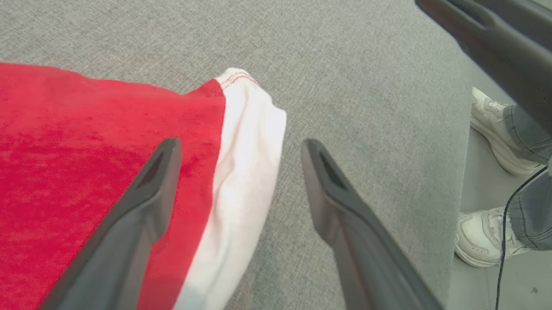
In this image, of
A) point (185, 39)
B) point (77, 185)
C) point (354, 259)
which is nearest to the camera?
point (354, 259)

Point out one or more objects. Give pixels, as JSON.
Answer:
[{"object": "white cuff", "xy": [250, 128]}]

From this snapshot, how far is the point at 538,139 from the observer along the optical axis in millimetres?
738

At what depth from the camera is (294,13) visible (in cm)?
22.1

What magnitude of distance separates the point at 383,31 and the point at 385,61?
3.7cm

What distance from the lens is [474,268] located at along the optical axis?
0.693 m

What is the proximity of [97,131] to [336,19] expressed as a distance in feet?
0.635

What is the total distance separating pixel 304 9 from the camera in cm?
22.9

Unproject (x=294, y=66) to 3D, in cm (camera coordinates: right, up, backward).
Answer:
(1.2, 5.7, -19.8)

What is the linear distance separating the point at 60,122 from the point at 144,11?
0.293ft

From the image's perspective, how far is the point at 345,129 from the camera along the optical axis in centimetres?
19.0

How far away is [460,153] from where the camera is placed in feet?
0.766

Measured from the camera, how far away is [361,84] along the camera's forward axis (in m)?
0.215

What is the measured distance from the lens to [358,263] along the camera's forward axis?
74 millimetres

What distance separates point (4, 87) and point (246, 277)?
0.133m

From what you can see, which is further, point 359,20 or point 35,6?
point 359,20

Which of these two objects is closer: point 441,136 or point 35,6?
point 35,6

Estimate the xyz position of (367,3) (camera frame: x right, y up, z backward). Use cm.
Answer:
(7.9, 13.1, -26.7)
